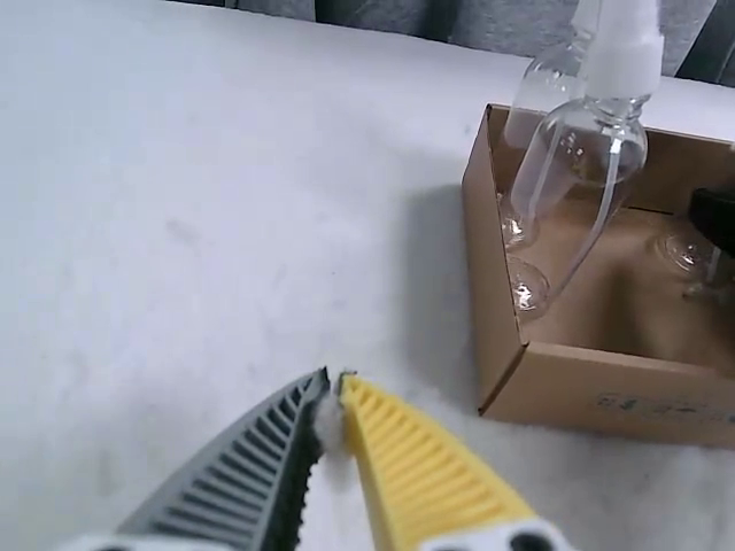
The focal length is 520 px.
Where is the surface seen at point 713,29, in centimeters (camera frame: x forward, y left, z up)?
(46.2, -30.9, 22.2)

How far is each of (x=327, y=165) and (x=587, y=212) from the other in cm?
17.4

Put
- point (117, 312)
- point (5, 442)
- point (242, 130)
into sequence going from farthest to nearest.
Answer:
point (242, 130) > point (117, 312) > point (5, 442)

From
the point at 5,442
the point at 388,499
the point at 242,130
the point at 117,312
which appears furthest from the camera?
the point at 242,130

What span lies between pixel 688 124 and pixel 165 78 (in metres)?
0.416

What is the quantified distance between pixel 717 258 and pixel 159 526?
0.333m

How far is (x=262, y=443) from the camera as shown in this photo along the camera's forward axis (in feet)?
0.324

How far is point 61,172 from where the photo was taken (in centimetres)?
30.9

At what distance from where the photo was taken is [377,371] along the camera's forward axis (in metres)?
0.247

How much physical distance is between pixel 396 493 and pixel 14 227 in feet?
0.903

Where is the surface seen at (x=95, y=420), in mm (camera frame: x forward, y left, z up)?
(214, 112, -59)

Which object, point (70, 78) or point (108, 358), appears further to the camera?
point (70, 78)

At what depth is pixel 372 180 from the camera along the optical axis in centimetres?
34.0

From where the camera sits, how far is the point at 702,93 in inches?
18.32

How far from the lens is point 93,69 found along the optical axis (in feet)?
1.283

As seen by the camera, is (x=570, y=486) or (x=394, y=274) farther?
(x=394, y=274)

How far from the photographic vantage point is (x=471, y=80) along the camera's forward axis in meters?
0.446

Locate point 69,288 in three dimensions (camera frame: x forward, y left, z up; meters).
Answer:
(0.255, 0.147, -0.006)

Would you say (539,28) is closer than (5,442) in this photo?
No

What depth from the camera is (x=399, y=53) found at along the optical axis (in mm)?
467

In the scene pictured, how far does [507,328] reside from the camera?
0.220 meters

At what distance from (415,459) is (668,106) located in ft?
1.504

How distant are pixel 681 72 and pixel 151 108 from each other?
1.572 ft
